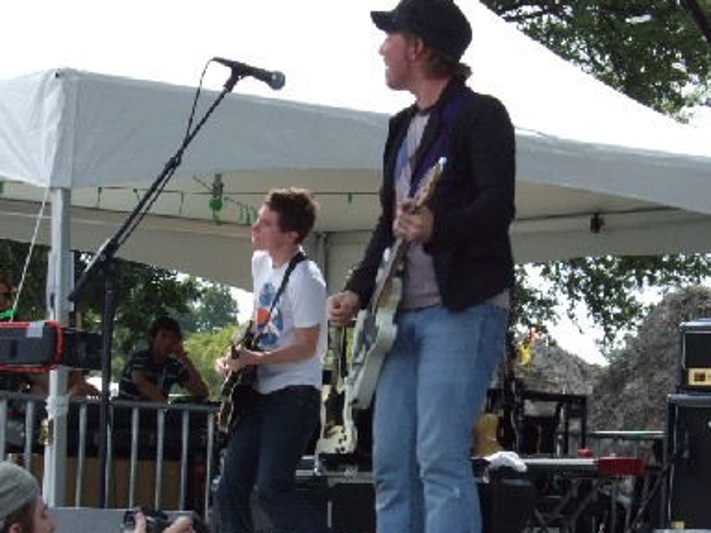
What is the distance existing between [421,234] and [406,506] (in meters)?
0.75

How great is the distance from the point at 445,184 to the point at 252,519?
3074mm

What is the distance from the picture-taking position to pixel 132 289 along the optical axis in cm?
2854

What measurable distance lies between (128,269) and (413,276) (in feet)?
66.7

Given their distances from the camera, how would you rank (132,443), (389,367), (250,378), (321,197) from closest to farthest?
(389,367) < (250,378) < (132,443) < (321,197)

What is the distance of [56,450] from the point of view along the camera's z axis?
457 inches

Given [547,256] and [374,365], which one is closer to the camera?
[374,365]

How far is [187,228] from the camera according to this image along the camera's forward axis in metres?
18.4

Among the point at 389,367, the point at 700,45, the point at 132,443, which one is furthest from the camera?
the point at 700,45

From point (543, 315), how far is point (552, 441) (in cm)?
2018

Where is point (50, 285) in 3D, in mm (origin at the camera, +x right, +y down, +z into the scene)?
(-1211, 77, 11112)

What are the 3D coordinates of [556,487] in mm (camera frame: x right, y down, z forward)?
(1136, 1251, 15782)

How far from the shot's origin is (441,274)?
7.60 metres

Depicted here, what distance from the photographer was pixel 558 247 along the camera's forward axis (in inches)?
664

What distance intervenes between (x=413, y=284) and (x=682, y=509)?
16.8 feet

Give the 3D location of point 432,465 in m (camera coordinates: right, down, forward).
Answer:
(0.20, 0.52, 7.33)

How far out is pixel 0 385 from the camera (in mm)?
16412

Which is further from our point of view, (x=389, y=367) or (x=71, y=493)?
(x=71, y=493)

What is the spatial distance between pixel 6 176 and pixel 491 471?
293cm

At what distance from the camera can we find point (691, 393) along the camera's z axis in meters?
12.7

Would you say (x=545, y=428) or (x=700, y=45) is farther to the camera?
(x=700, y=45)

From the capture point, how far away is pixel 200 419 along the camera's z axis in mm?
14412

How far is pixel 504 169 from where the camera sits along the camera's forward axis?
25.4ft
